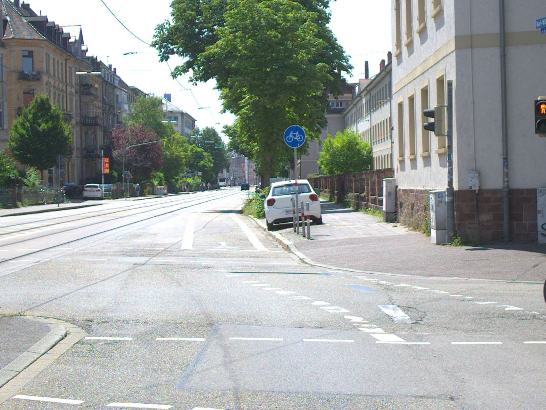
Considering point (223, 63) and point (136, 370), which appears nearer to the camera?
point (136, 370)

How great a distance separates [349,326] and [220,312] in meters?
1.85

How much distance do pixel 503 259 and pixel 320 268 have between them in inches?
130

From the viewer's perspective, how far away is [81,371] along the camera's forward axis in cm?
957

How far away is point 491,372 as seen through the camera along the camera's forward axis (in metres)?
9.66

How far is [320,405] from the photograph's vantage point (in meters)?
8.18

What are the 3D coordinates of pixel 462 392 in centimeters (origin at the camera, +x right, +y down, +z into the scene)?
(143, 140, 884)

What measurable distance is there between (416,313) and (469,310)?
664 mm

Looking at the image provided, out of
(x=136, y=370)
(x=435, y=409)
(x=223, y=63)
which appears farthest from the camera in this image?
(x=223, y=63)

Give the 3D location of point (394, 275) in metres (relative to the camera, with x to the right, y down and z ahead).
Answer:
(2.05, 1.17, 19.65)

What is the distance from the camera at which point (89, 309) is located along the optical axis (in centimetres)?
1352

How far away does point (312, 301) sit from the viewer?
1463 cm

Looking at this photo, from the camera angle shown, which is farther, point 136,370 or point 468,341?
point 468,341

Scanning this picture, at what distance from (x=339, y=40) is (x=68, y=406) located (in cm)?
5797

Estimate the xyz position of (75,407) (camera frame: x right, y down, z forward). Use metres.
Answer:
(-1.36, 1.38, 8.03)

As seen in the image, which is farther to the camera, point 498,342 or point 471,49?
point 471,49

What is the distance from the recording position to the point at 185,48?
6082 cm

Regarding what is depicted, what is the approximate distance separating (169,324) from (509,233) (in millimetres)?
12258

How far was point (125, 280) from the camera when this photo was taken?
1797 cm

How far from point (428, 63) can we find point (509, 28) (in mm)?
6128

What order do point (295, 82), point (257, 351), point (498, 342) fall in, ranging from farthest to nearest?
1. point (295, 82)
2. point (498, 342)
3. point (257, 351)

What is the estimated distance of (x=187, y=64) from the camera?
215 feet

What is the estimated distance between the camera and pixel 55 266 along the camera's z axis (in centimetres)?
2047
